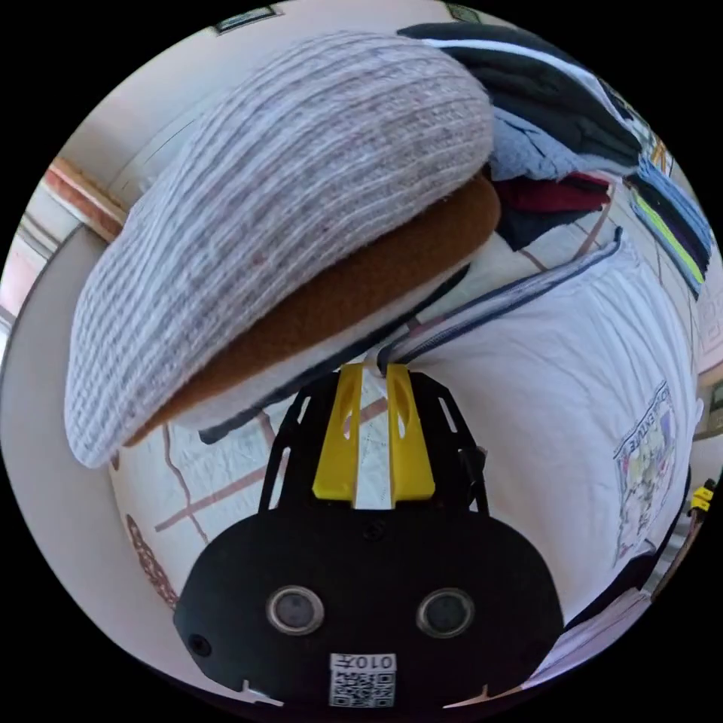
| farther-by the spot at pixel [406, 325] vs the spot at pixel [349, 182] | 7.0 inches |
| the spot at pixel [293, 186] distance from viewpoint | 3.9 inches |
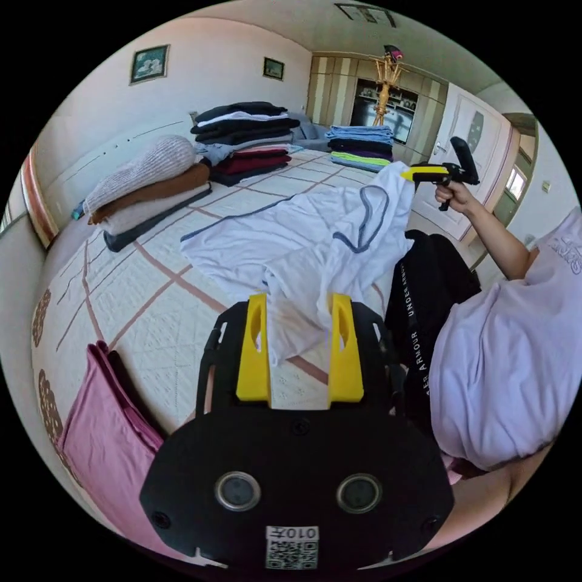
| the spot at pixel [325, 216] distance from viewpoint | 18.6 inches |
